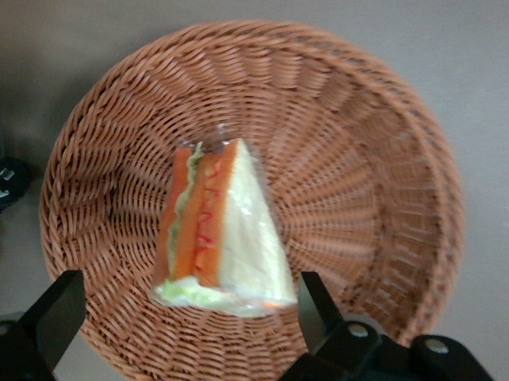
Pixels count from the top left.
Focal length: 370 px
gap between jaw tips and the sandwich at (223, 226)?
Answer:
It's 0.043 meters.
